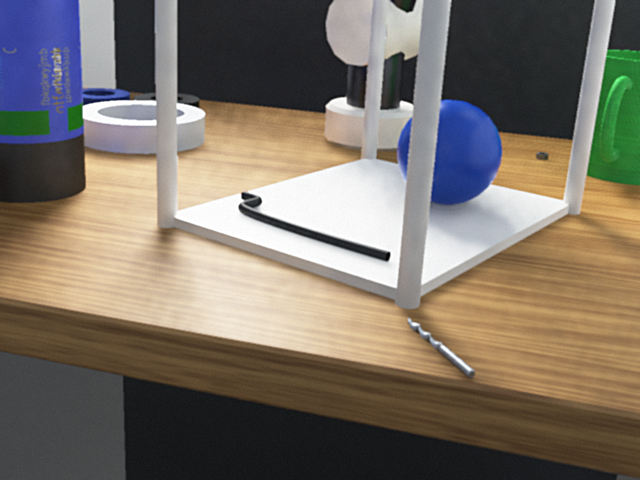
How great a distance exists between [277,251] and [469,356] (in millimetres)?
141

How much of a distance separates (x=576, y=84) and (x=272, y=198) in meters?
0.590

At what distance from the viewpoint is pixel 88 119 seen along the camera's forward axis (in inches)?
27.32

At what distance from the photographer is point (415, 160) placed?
0.396 metres

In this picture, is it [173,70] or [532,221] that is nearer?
[173,70]

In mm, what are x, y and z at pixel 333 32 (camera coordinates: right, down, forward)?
(12, -183, 737)

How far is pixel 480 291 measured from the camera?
448mm

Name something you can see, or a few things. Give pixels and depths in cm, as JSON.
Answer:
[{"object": "mug", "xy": [626, 135], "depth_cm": 67.3}]

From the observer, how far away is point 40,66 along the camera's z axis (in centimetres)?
52.5

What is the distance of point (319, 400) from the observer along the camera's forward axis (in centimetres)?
37.2

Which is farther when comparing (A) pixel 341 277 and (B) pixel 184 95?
(B) pixel 184 95

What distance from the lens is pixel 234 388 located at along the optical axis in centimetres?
38.3

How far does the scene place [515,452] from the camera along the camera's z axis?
1.160 ft

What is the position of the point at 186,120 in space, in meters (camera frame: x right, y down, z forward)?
(-0.114, -0.102, 0.711)

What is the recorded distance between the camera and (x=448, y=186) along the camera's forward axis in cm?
54.4

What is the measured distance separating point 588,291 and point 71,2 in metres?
0.363

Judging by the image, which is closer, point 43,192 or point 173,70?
point 173,70

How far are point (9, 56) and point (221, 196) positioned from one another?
0.540ft
